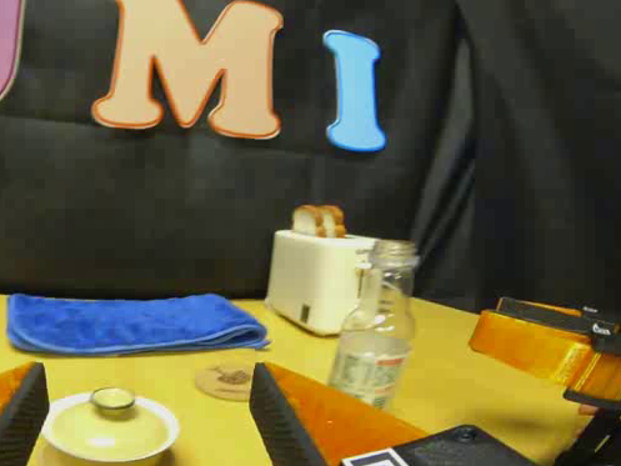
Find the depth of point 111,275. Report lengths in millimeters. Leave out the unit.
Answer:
610
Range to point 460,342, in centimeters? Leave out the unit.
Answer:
60.5
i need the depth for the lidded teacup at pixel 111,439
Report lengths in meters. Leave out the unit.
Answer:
0.182
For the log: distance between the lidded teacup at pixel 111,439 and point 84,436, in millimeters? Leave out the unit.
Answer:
16
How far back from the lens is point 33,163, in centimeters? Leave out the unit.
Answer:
50.9
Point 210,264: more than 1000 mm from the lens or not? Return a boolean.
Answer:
False
